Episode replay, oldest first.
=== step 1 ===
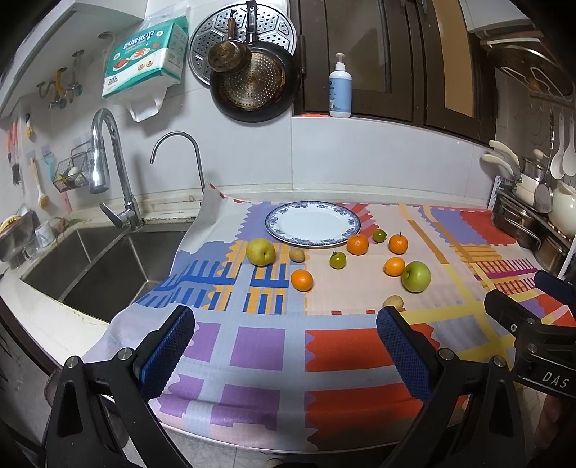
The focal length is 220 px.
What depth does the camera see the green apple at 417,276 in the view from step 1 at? Around 11.2 inches.
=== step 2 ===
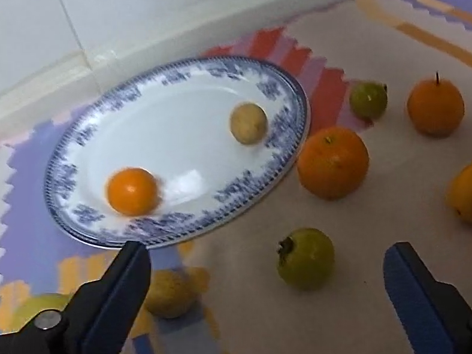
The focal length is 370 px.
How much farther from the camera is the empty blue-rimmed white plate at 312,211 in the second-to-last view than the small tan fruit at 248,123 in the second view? 12.3 inches.
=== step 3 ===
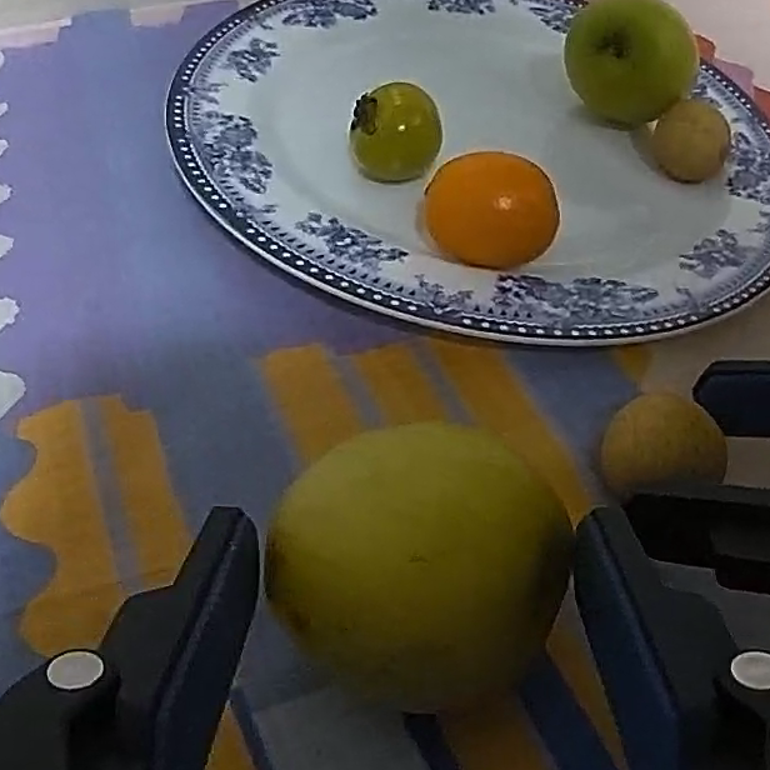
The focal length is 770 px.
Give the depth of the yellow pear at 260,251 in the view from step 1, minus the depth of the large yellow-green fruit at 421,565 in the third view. 10.1 inches.
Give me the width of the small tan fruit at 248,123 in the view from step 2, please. Around 1.0 inches.
